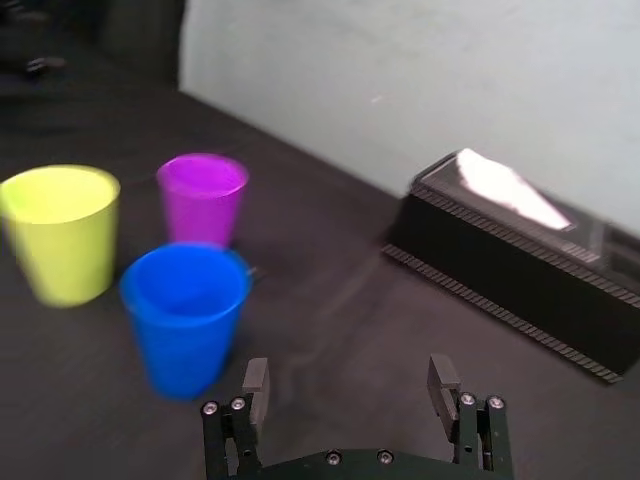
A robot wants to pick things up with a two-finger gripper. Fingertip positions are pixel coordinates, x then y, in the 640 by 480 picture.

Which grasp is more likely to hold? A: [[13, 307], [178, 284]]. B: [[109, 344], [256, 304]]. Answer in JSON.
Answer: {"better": "B", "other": "finger_hits_object"}

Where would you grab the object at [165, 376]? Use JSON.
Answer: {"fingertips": [[106, 316], [258, 316]]}

